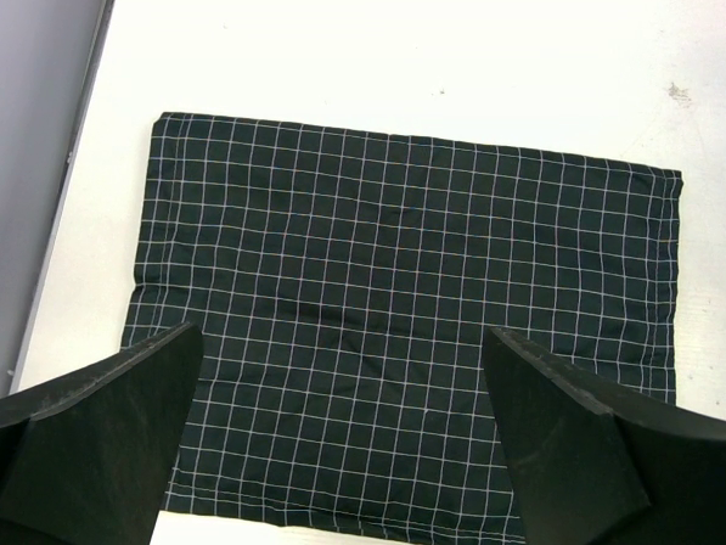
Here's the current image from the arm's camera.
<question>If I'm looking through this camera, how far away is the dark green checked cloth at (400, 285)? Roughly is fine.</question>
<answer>About 14 inches.</answer>
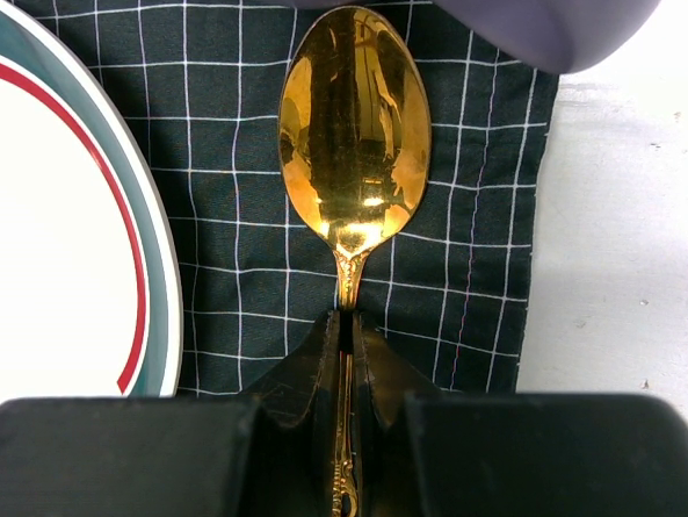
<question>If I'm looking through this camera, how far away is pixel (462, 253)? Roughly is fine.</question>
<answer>About 5 inches.</answer>
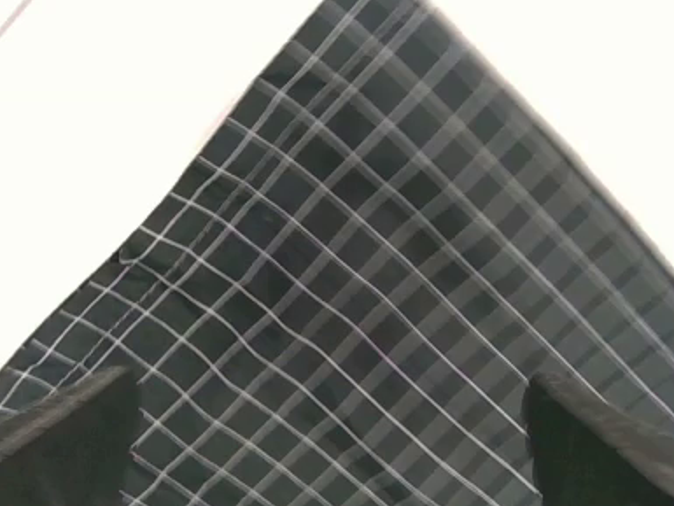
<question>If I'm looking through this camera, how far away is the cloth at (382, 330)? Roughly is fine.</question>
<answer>About 11 inches.</answer>
